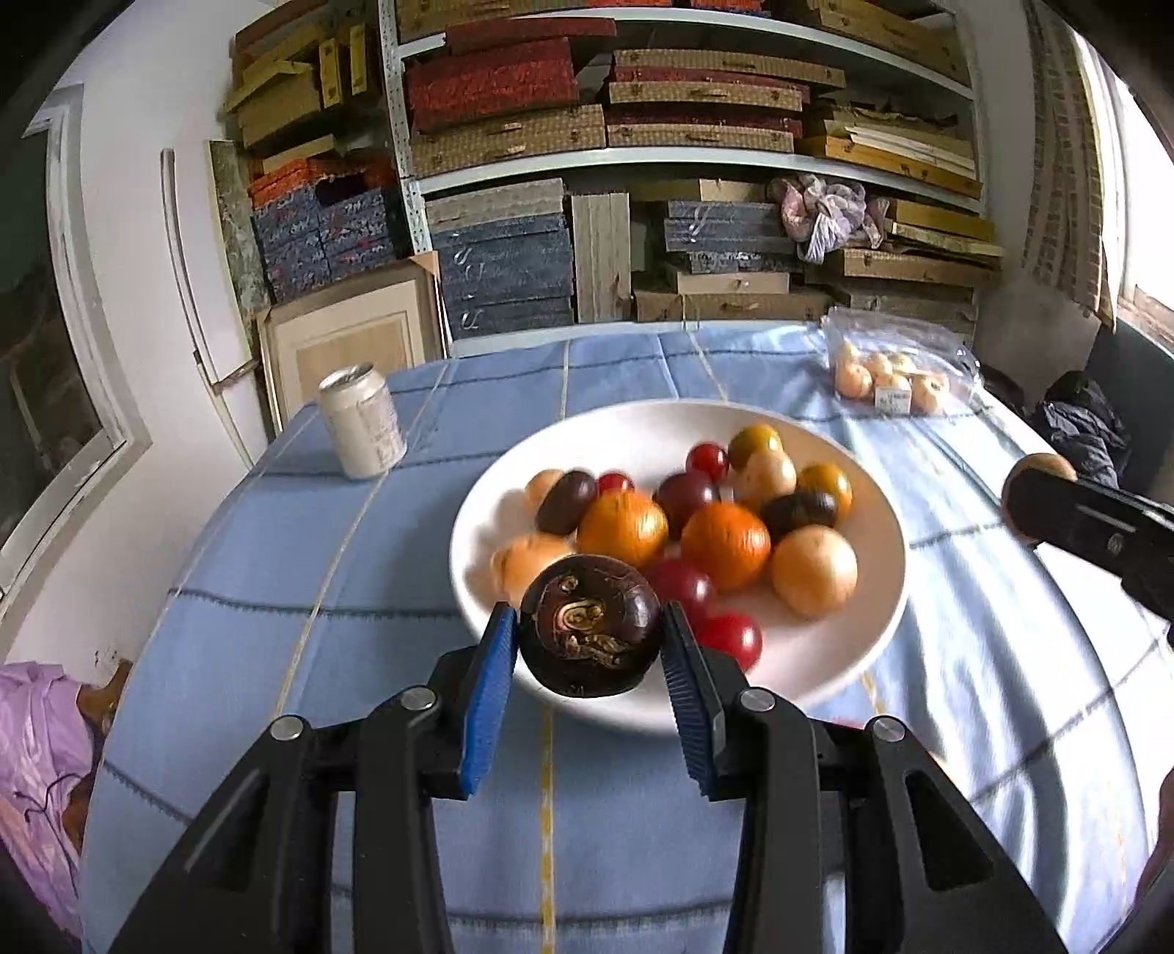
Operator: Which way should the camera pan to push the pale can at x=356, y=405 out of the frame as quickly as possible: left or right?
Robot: right
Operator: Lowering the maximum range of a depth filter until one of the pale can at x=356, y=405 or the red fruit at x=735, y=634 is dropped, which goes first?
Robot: the pale can
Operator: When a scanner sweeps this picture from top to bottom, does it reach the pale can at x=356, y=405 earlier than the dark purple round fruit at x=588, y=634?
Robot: yes
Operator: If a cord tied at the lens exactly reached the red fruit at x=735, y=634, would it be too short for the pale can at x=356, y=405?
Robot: yes
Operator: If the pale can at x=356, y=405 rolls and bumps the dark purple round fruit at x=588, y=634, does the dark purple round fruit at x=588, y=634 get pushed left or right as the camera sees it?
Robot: right
